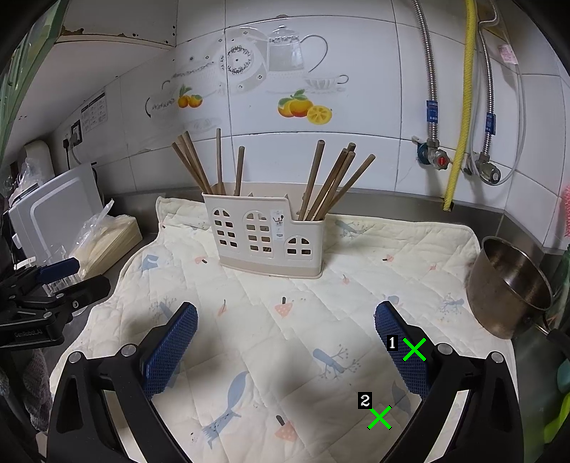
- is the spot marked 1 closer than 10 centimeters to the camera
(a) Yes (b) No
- a
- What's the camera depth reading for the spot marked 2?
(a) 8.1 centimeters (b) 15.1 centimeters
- b
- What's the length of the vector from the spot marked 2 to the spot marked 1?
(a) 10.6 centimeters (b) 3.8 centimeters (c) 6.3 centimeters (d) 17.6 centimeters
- d
